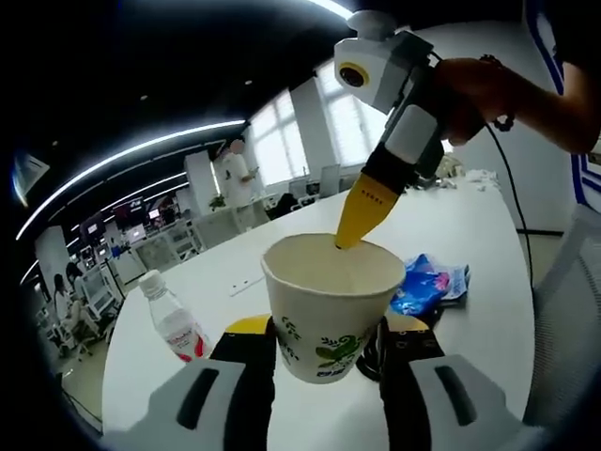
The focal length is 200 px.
Q1. Less than 0.1m from the camera: is that where the paper cup at (331, 305) is? Return a boolean.
A1. True

Q2. Which object, the spot at (454, 223) or the spot at (307, 151), has more distance to the camera?
A2. spot at (307, 151)

Q3. Is the spot at (178, 170) nearer than 3m to the camera or not? Return a boolean.
A3. False

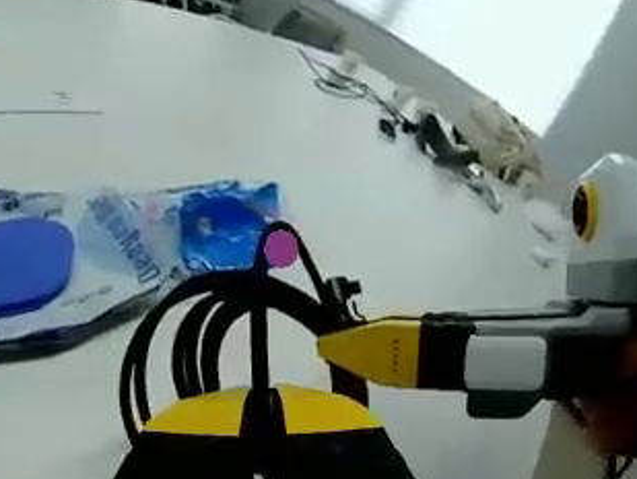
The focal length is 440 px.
Q4. Less than 3m from the camera: is that where the spot at (574, 176) is? Return a boolean.
A4. True

Q5. Which object, the spot at (365, 112) or the spot at (481, 368), has more distance to the camera?
A5. spot at (365, 112)

Q6. Is the spot at (207, 182) nearer than 0.9m to the camera or not? Return a boolean.
A6. True

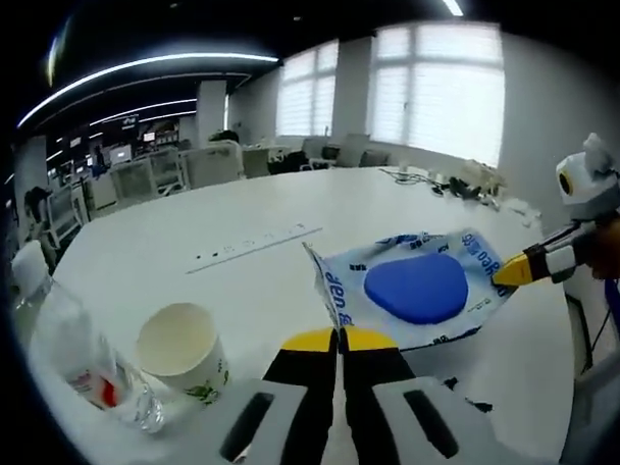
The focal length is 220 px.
Q7. Less than 0.63m from the camera: is that where the built-in socket strip at (254, 247) is? Return a boolean.
A7. True

Q8. Which object, the spot at (310, 307) or the spot at (189, 91), has more distance to the camera?
A8. spot at (189, 91)

Q9. Is the spot at (217, 82) nearer than 9m to the camera or not? Return a boolean.
A9. True

